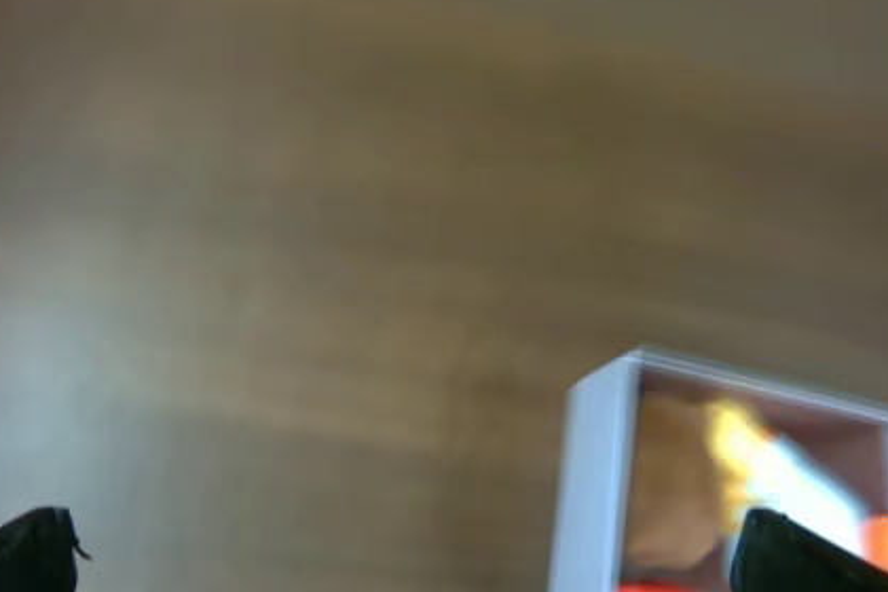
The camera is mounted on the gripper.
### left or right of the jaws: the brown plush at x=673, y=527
Right.

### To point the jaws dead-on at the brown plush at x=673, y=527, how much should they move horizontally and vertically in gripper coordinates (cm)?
15.3 cm right, 22.1 cm down.

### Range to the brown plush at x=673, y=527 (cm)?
39.6 cm.

